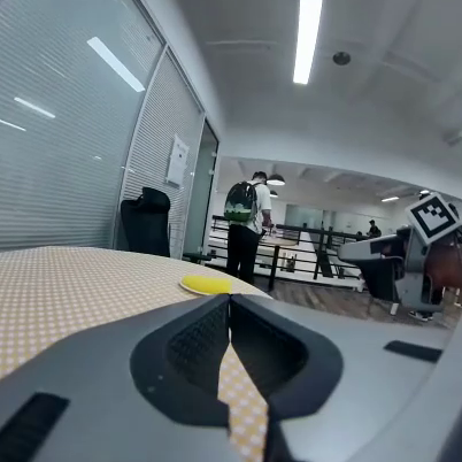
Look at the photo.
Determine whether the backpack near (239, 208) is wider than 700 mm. no
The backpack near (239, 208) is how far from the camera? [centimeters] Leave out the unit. 185.6
